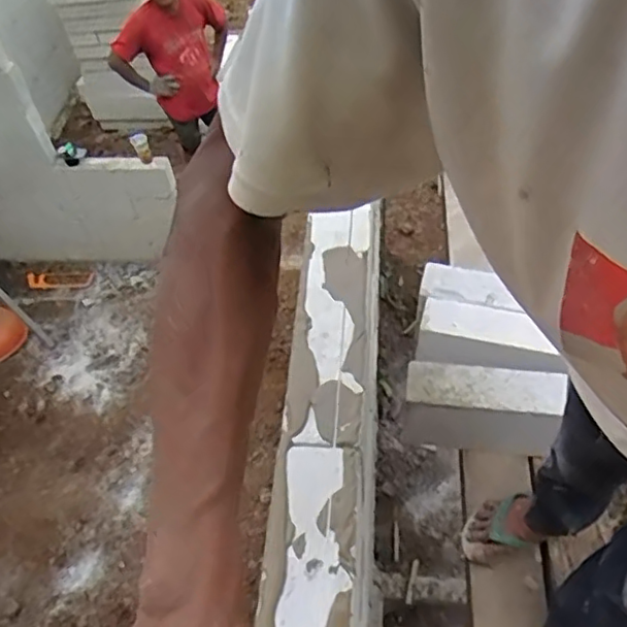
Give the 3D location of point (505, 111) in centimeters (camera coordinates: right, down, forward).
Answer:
(8.1, -8.5, 26.6)

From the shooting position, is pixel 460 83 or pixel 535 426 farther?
pixel 535 426

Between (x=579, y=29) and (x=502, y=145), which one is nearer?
(x=579, y=29)

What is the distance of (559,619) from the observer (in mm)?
1116

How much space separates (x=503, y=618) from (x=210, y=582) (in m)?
1.088

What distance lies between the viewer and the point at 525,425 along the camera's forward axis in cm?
144.7

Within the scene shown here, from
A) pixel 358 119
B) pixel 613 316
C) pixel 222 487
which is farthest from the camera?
pixel 222 487

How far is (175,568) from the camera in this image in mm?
357

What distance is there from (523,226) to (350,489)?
501 millimetres

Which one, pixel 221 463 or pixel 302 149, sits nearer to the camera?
pixel 302 149

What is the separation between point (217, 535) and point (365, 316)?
56.1 centimetres

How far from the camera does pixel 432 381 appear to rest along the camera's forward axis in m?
1.343

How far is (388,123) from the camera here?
0.323 m

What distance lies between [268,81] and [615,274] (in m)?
0.184

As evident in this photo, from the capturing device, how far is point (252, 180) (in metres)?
0.334

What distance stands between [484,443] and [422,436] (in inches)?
5.61

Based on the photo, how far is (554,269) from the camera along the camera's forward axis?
1.022 feet

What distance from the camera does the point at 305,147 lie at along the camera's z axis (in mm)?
329

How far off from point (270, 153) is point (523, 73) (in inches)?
5.19

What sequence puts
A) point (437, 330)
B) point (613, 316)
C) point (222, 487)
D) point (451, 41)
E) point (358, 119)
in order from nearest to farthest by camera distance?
point (451, 41), point (613, 316), point (358, 119), point (222, 487), point (437, 330)

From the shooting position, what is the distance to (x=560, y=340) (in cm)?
34.7

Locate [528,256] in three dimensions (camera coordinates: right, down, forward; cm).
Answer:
(10.9, -2.9, 32.0)

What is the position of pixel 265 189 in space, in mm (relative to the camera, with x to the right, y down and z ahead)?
(-25, -66, 339)
